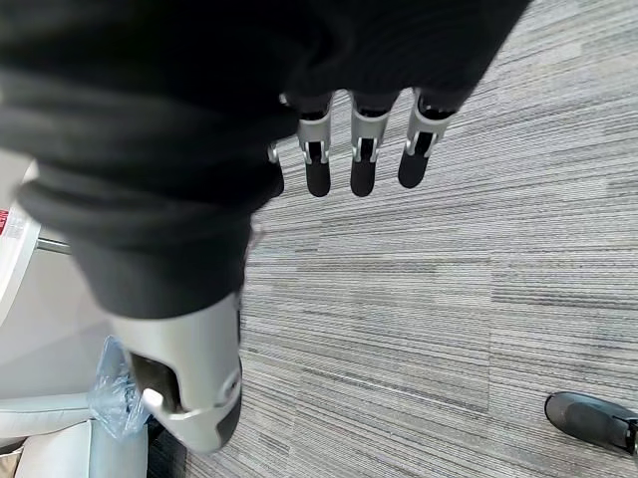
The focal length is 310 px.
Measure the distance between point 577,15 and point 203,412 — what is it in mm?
907

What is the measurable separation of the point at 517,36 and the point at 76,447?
4.780 feet

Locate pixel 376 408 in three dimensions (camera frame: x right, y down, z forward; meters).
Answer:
(0.159, 0.340, 0.685)

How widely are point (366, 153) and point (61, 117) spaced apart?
0.144 metres

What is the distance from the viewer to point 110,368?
0.842 m

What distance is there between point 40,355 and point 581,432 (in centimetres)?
169.1

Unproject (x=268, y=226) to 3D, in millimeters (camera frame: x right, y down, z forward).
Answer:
(-117, -90, 1041)

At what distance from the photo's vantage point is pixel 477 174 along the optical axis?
649 millimetres

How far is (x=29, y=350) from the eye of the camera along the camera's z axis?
1.231 m

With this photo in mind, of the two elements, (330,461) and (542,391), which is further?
(330,461)

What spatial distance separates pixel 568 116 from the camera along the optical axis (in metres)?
0.569

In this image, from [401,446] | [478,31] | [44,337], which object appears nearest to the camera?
[478,31]

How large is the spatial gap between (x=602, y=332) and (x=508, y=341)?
131 mm

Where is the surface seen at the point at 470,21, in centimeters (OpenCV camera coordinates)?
(3.2, -4.4, 5.9)

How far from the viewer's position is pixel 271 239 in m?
1.013

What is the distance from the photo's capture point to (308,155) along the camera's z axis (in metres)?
0.169

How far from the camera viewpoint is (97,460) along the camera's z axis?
2.768 feet

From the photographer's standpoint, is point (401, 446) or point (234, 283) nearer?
point (234, 283)

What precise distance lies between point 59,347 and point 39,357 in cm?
7.2

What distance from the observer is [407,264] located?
2.321 feet

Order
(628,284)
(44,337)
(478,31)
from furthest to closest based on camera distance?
(44,337), (628,284), (478,31)

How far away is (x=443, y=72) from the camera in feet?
0.231

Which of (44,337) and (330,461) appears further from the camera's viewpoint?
(44,337)
